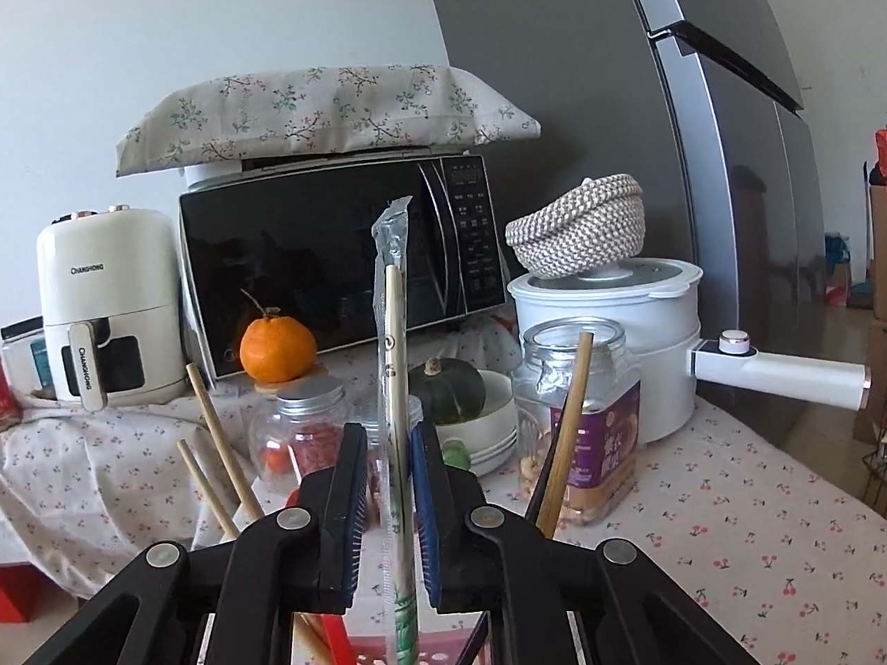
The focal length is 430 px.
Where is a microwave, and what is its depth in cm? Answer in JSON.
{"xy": [281, 236], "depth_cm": 52.5}
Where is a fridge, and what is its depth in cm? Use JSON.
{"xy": [638, 38], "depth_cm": 44.4}
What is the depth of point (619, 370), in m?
0.301
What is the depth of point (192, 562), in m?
0.068
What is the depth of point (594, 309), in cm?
36.5
